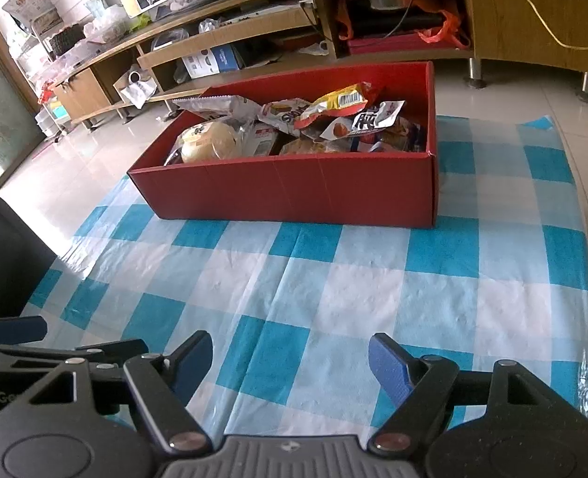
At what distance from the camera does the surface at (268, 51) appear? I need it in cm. 110.4
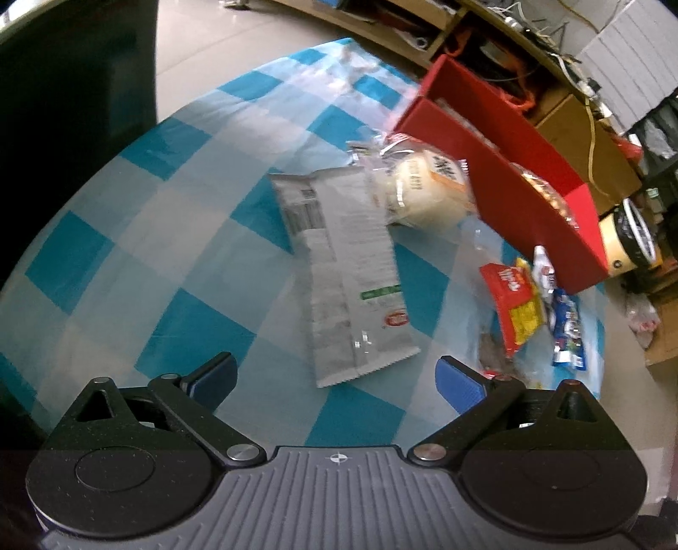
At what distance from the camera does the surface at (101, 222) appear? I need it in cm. 16.0
